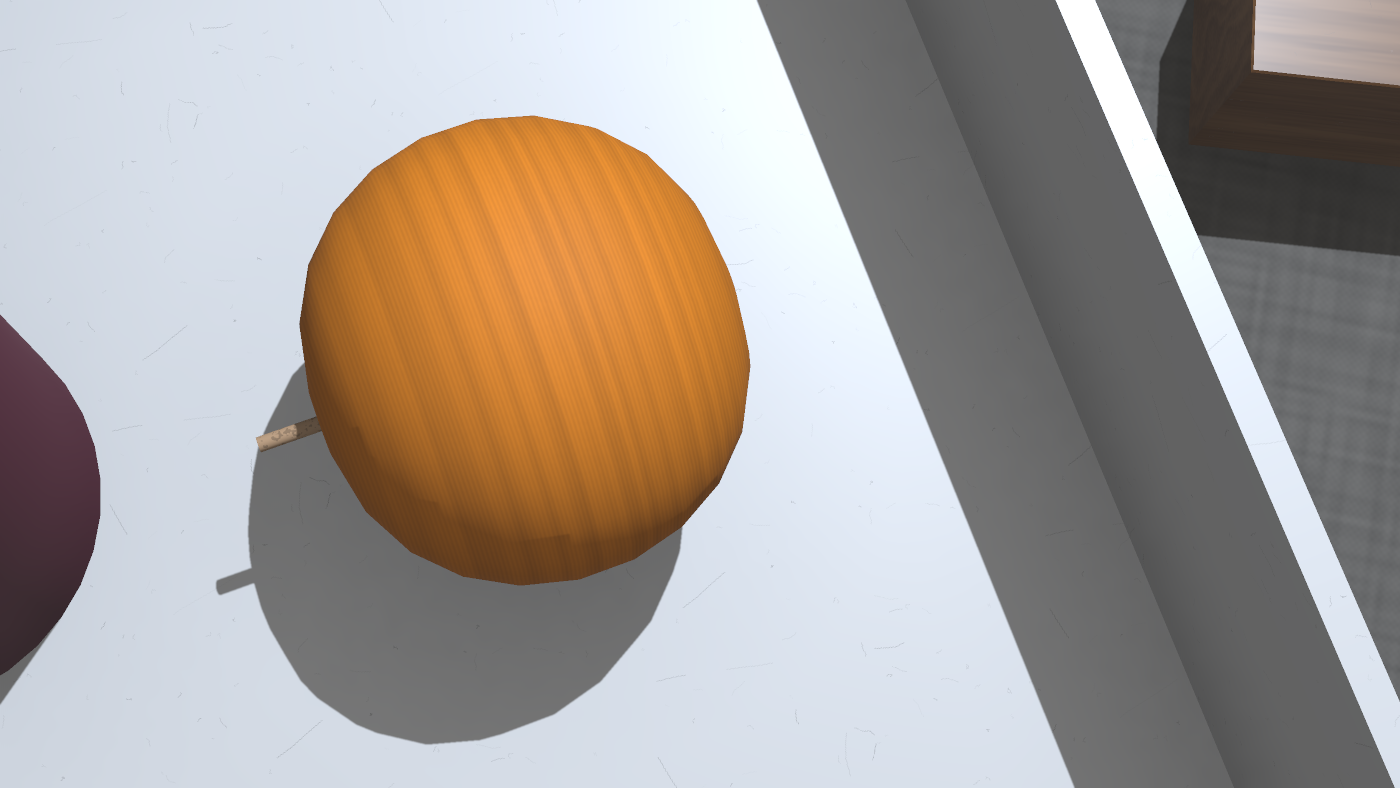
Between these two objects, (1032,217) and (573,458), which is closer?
(573,458)

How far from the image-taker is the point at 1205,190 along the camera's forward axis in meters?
0.414

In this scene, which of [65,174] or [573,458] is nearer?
[573,458]

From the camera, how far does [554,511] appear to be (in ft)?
1.081

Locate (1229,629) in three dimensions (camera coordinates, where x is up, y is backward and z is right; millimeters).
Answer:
(-38, -361, 86)

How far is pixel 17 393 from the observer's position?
327mm

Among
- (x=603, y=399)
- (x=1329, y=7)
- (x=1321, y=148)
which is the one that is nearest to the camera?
(x=603, y=399)

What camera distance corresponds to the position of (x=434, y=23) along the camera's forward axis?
16.06 inches

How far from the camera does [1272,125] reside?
402 mm

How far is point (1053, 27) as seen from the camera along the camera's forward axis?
13.55 inches

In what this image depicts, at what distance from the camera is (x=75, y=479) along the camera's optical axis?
365mm

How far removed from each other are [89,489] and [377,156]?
0.258 feet

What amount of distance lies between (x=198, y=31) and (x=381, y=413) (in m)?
0.113

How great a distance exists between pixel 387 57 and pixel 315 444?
2.87 inches

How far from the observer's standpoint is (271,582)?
38.4 centimetres

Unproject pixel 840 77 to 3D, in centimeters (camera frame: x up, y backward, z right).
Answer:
(5.8, -41.1, 2.6)

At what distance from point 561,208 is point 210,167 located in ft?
0.327

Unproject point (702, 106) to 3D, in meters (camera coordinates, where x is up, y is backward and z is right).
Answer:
(0.053, -0.408, 0.000)

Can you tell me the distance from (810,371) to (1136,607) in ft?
0.233

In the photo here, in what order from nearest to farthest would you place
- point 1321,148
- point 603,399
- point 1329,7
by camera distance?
1. point 603,399
2. point 1329,7
3. point 1321,148

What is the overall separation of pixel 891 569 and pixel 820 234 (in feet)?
0.204

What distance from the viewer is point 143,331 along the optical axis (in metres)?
0.392
